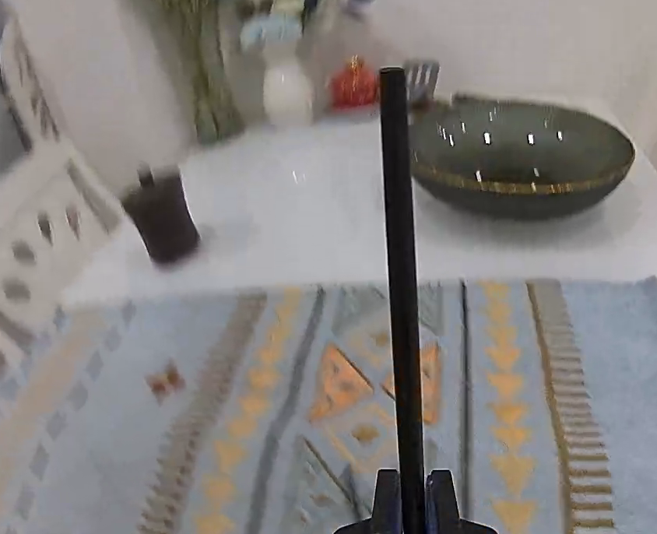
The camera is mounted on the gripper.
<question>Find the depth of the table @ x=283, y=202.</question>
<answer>roughly 25.5 inches</answer>
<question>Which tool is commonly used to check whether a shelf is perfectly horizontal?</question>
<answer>A spirit level.</answer>
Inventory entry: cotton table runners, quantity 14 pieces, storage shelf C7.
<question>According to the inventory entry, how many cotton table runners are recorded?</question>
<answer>The entry records 14 pieces.</answer>
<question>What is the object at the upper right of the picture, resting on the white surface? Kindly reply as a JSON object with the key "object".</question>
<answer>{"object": "bowl"}</answer>
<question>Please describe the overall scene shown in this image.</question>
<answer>A black rod stands upright in the centre of the view, held by a dark gripper at the bottom edge. Behind it is a white surface bearing several household items, including a dark container, a pale vase and a glossy bowl. A light blue textile with orange, yellow and grey geometric patterns fills the lower part of the scene.</answer>
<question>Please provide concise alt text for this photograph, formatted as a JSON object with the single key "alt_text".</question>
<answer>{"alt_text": "A gripper holding a black rod in front of a white surface with household items and a patterned blue textile"}</answer>
